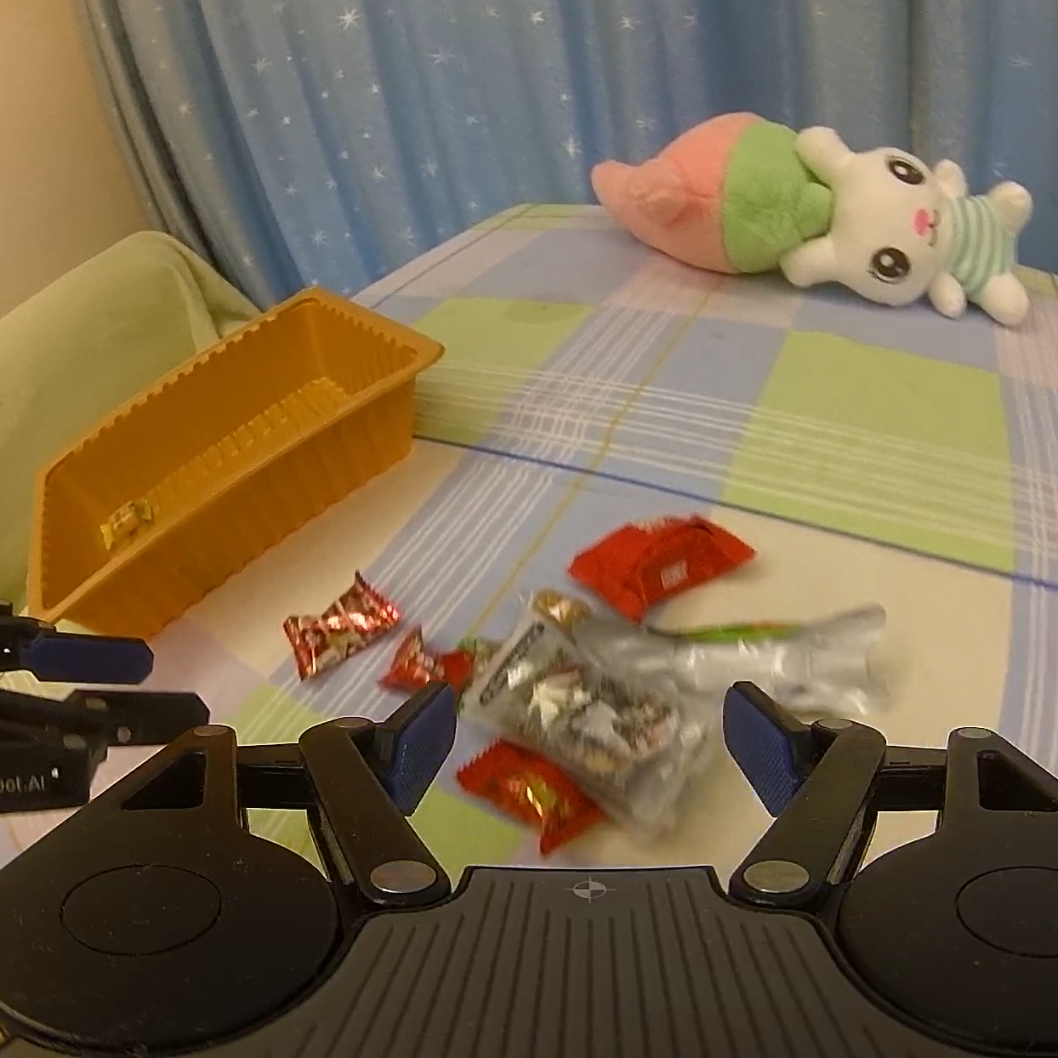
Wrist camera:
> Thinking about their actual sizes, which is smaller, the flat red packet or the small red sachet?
small red sachet
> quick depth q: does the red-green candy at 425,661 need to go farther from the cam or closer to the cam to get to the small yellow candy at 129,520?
farther
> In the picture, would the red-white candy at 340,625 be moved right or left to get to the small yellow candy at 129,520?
left
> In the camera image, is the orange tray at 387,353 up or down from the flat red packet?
up
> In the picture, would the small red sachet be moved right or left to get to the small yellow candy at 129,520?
left
